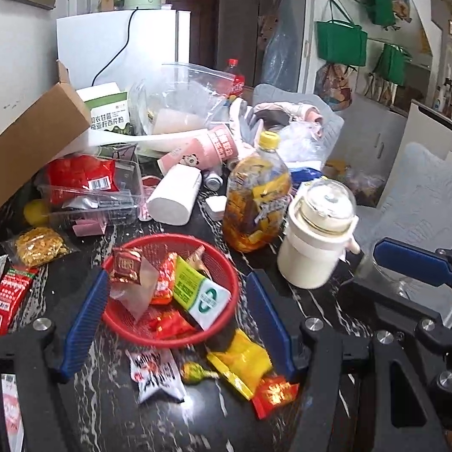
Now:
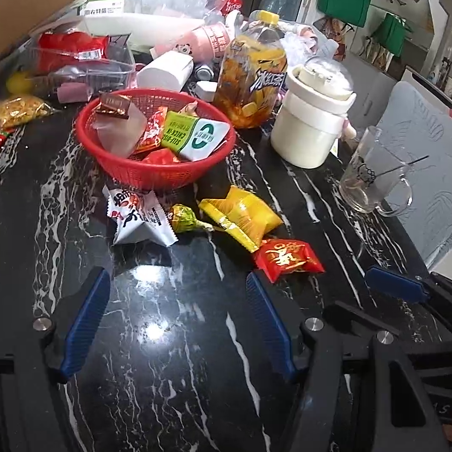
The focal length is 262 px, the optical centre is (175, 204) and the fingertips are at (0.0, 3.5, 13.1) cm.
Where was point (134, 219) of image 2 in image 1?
[152, 384]
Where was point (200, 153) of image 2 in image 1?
[206, 319]
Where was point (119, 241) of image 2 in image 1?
[142, 400]
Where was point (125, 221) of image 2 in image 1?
[145, 385]
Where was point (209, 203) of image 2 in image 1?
[215, 356]
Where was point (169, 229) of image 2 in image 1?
[181, 384]
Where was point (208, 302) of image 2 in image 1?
[213, 433]
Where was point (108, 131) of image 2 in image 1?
[124, 298]
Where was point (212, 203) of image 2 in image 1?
[218, 356]
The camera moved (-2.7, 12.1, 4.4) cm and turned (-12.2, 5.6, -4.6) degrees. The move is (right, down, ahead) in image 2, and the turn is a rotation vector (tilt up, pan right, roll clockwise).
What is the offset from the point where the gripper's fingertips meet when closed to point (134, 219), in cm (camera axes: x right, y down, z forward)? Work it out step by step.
In image 1: (152, 384)
Lens distortion: too large to triangulate
Depth by eye ≈ 21.1 cm
Right of the camera = (x − centre x) × depth ÷ focal length = (134 − 175) × 21.1 ÷ 262 = -3.3 cm
Down from the camera = (y − centre y) × depth ÷ focal length = (219 − 204) × 21.1 ÷ 262 = 1.2 cm
From the fingertips = (right, down, depth) − fingertips = (-3.3, 1.2, 21.1) − (0.0, 3.5, 13.1) = (-3.3, -2.3, 8.0) cm
Is that point where the fingertips would close? no
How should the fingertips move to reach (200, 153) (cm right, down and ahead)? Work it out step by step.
In image 1: (206, 319)
Lens distortion: too large to triangulate
Depth by eye ≈ 26.1 cm
Right of the camera = (x − centre x) × depth ÷ focal length = (200 − 175) × 26.1 ÷ 262 = 2.5 cm
Down from the camera = (y − centre y) × depth ÷ focal length = (153 − 204) × 26.1 ÷ 262 = -5.1 cm
From the fingertips = (right, down, depth) − fingertips = (2.5, -5.1, 26.1) − (0.0, 3.5, 13.1) = (2.5, -8.6, 13.0) cm
Is that point where the fingertips would close? no
